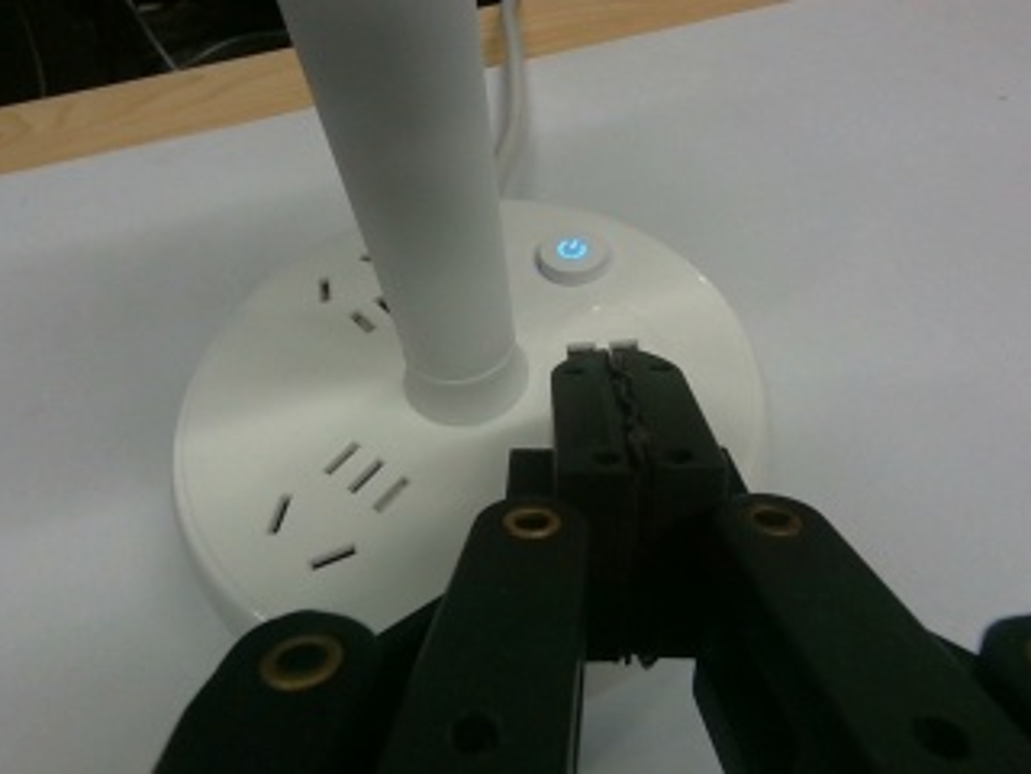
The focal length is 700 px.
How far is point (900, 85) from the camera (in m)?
0.249
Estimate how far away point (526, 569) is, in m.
0.066
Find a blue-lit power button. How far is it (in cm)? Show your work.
Position in the image: (571, 256)
Edges: (536, 259), (607, 259)
Span in pixels = 607 − 536 = 71 px
True span ≈ 1.6 cm
Distance = focal length × true span ÷ span in pixels = 700 × 1.6 ÷ 71 = 15.8 cm
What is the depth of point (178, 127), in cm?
29.5
